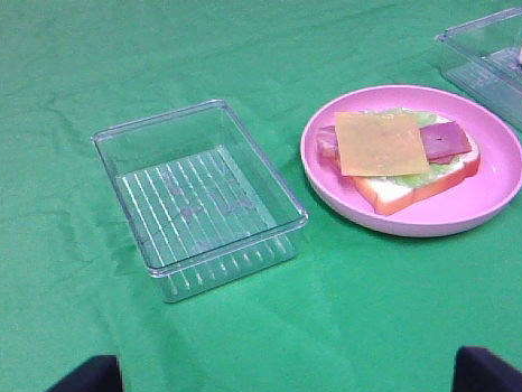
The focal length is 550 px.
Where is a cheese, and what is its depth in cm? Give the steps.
Location: (380, 145)
Edge pixels: (338, 144), (422, 144)
Apparent size = 422 - 338 = 84 px
True size ≈ 8.0 cm
Distance from the camera = focal length · true size / apparent size = 550 · 8.0 / 84 = 52.4 cm
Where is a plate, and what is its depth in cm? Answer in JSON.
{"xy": [469, 204], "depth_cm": 51.4}
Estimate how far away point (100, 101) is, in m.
0.639
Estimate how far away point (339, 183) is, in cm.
53.4
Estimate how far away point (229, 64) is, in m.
0.693
